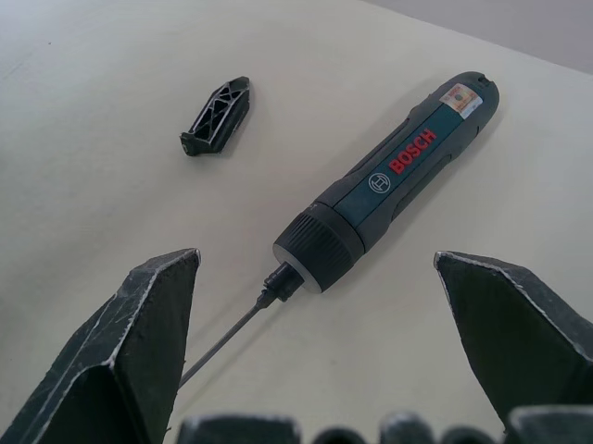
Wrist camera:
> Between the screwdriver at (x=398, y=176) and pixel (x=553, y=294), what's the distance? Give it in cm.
12.4 cm
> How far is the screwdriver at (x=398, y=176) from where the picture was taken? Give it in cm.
18.7 cm
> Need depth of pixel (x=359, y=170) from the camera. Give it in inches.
7.5 in
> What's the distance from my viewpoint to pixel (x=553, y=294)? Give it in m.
0.068 m
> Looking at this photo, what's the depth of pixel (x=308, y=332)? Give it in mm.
182 mm
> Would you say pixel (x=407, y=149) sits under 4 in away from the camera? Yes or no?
no
